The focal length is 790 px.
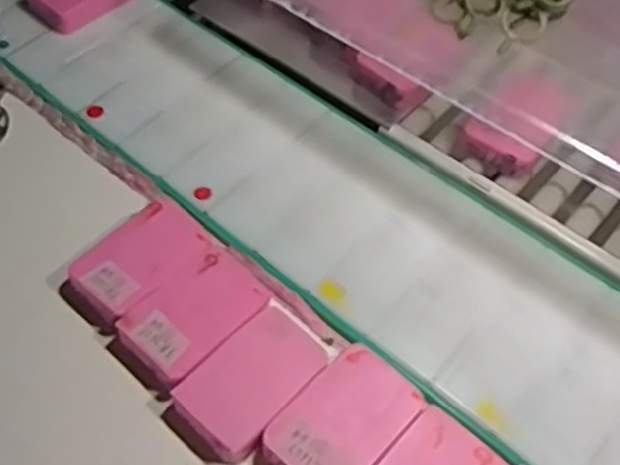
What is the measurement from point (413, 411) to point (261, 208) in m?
0.144

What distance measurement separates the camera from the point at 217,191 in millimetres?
456

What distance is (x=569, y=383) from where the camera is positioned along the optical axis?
40.1 cm

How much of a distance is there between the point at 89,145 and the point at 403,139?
7.66 inches

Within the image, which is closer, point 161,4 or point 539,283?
point 539,283

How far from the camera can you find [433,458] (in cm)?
36.3

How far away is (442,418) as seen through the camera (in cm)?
37.5

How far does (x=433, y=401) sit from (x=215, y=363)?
0.104 metres

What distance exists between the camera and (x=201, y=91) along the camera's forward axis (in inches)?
19.54

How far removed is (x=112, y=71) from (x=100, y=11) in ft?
0.203

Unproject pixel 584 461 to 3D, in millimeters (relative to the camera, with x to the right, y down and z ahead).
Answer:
(124, 104, 380)

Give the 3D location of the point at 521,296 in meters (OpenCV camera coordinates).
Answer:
(0.108, 0.033, 0.425)

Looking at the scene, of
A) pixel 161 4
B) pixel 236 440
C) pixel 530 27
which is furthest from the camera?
pixel 161 4

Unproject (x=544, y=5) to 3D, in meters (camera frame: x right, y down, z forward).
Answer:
(0.116, -0.115, 0.410)

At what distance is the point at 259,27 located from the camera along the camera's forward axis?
568 millimetres

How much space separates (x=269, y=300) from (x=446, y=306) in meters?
0.093

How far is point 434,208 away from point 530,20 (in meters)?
0.112

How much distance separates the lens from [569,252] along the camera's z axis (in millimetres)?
456

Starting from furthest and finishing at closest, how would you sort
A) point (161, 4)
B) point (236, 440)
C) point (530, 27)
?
point (161, 4), point (530, 27), point (236, 440)

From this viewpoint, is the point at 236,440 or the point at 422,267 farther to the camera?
the point at 422,267

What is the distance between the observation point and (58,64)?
0.500 meters

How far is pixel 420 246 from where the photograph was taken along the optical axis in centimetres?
44.2
